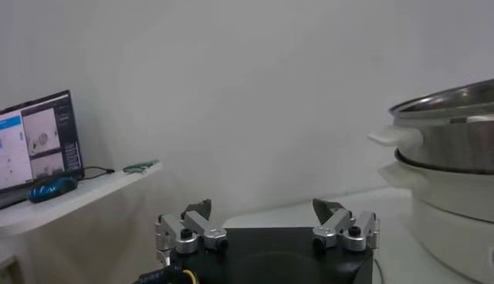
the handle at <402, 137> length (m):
0.077
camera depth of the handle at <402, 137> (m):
0.321
